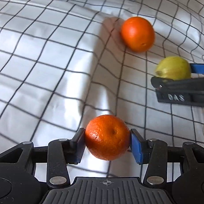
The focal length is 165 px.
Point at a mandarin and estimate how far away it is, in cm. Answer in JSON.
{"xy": [107, 137], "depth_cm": 12.5}
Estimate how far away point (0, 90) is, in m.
0.190
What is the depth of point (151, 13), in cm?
38.5
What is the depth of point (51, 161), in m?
0.074
